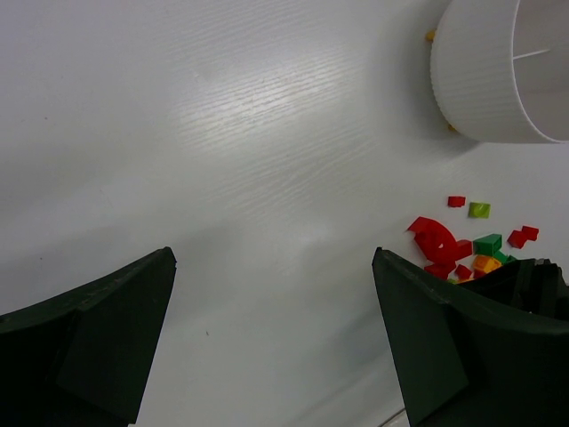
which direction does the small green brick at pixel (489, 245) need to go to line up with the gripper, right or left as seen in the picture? left
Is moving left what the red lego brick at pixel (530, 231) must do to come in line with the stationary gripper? yes
